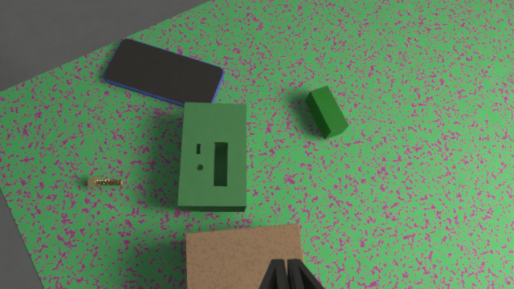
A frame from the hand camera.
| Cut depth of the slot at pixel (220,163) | 2.0 centimetres |
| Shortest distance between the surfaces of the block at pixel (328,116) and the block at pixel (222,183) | 9.1 centimetres |
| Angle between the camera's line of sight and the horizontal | 70 degrees |
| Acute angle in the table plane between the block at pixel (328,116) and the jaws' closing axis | 69 degrees |
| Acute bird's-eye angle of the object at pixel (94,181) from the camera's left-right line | 0 degrees |
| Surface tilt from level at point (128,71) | 0 degrees |
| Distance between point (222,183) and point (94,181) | 15.5 centimetres |
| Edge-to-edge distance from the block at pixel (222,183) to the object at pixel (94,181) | 7.3 centimetres |
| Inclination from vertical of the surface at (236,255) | 90 degrees |
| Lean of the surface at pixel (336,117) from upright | 90 degrees |
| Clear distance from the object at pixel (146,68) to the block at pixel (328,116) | 12.1 centimetres |
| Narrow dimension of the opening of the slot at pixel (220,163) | 1.6 centimetres |
